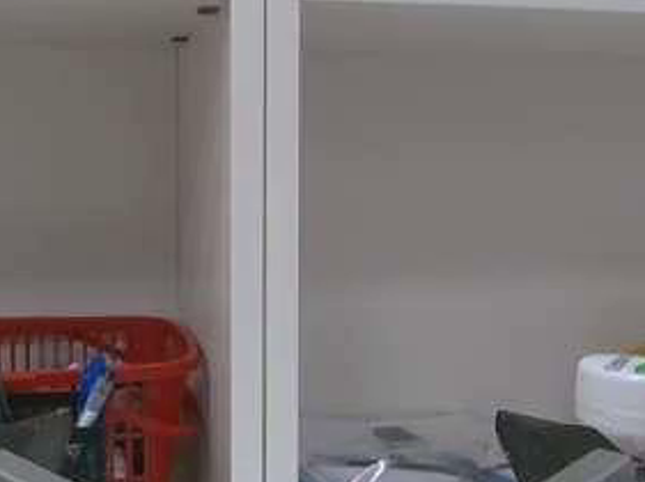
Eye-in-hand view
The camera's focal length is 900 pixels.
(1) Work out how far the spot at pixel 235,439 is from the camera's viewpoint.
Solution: 498mm
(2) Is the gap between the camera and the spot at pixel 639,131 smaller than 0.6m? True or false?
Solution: False
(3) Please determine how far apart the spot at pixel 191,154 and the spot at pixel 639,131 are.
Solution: 416mm
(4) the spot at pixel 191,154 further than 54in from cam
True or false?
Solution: False
